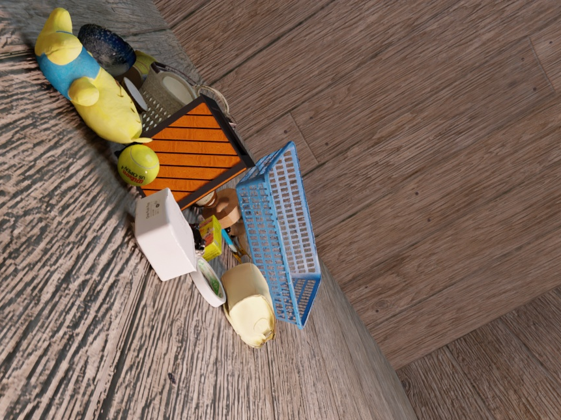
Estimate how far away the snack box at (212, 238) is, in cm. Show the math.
Opposite edges: (209, 217), (214, 258)
Physical size ≈ 8.0 cm
Size in pixels = √((214 - 209)² + (258 - 217)²) = 41 px
Focal length ≈ 600 px
Depth = focal length · physical size / size in pixels = 600 · 8.0 / 41 = 117.1 cm
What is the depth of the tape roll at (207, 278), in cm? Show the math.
Opposite edges: (197, 258), (225, 302)
Physical size ≈ 8.8 cm
Size in pixels = √((225 - 197)² + (302 - 258)²) = 52 px
Depth = focal length · physical size / size in pixels = 600 · 8.8 / 52 = 101.5 cm
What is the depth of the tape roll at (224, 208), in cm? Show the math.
Opposite edges: (225, 188), (225, 228)
Physical size ≈ 8.6 cm
Size in pixels = 228 - 188 = 40 px
Depth = focal length · physical size / size in pixels = 600 · 8.6 / 40 = 129.0 cm
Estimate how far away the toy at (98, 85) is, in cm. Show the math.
Opposite edges: (52, 11), (148, 142)
Physical size ≈ 24.7 cm
Size in pixels = √((148 - 52)² + (142 - 11)²) = 162 px
Depth = focal length · physical size / size in pixels = 600 · 24.7 / 162 = 91.5 cm
